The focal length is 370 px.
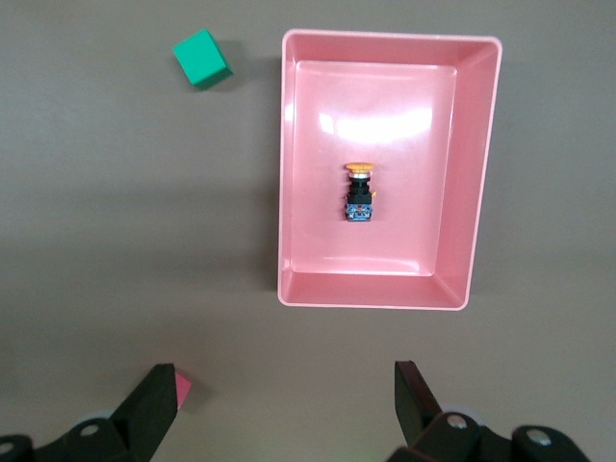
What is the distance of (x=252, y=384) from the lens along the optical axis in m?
0.609

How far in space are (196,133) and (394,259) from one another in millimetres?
337

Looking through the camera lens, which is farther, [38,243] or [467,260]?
[38,243]

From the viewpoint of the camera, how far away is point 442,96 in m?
0.503

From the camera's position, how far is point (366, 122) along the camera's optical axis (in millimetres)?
513

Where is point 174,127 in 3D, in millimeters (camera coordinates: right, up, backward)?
(-188, 146, -515)

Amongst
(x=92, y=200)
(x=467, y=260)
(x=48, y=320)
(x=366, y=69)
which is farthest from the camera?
(x=48, y=320)

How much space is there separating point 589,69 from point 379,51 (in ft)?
0.966

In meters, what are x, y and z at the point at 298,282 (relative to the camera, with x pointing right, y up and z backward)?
(-0.016, -0.071, -0.530)

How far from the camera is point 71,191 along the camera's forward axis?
53.5 centimetres

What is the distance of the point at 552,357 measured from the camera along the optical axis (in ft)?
1.957

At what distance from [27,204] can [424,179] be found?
0.578 metres

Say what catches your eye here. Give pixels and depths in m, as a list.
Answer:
- button (358, 191): 0.507 m
- tray (375, 294): 0.504 m

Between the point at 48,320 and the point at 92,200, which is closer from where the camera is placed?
the point at 92,200

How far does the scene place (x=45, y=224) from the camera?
54.6 centimetres

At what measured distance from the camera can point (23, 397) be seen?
61.5cm

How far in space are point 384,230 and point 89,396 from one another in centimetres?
55.5

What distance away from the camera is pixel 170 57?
49.4 cm
